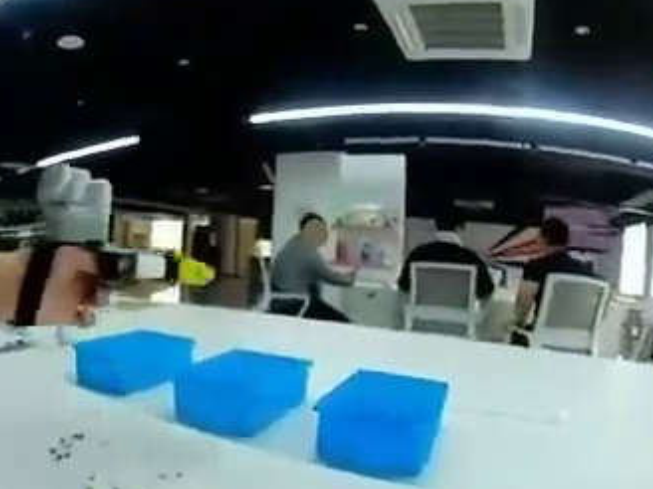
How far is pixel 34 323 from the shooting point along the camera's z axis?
0.979ft

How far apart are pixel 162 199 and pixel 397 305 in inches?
111.42

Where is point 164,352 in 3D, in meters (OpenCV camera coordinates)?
(-0.230, 0.153, 0.554)

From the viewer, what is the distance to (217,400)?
41.3 cm

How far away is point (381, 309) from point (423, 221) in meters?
1.987

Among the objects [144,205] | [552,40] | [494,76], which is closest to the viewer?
[552,40]

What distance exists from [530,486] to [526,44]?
2801 millimetres

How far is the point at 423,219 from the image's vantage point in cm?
496.6

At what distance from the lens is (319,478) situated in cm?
32.9

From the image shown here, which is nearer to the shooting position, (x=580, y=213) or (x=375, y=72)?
(x=580, y=213)

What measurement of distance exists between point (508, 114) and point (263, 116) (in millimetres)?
2438

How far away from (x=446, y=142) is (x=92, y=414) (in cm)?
512.9

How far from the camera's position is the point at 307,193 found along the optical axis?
15.283ft

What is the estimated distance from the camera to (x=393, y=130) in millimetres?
4832

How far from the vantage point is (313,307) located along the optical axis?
9.973 ft

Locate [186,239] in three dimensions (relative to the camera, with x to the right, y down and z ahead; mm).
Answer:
(-1513, -76, 4401)

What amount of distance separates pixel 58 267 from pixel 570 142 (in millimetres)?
5208

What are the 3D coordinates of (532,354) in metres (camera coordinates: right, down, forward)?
(0.537, 0.254, 0.958)

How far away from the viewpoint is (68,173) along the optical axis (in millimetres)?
326

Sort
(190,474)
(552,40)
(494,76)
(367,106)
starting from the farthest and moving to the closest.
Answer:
(367,106) → (494,76) → (552,40) → (190,474)

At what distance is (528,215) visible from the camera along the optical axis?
4.719 meters

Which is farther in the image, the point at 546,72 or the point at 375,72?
the point at 375,72

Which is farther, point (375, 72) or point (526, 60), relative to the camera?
point (375, 72)
